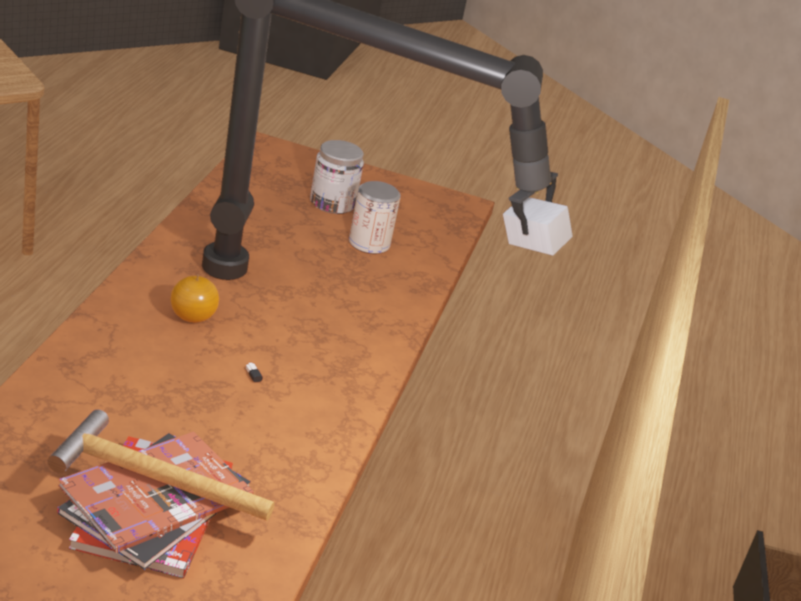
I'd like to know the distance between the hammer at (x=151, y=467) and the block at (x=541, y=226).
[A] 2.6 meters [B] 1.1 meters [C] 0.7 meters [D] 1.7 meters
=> [C] 0.7 meters
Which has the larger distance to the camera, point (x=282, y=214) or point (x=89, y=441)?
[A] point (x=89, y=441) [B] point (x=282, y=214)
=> [B] point (x=282, y=214)
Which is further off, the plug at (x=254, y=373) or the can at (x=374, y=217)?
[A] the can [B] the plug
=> [A] the can
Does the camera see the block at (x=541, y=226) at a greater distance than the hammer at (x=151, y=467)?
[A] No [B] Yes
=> [B] Yes
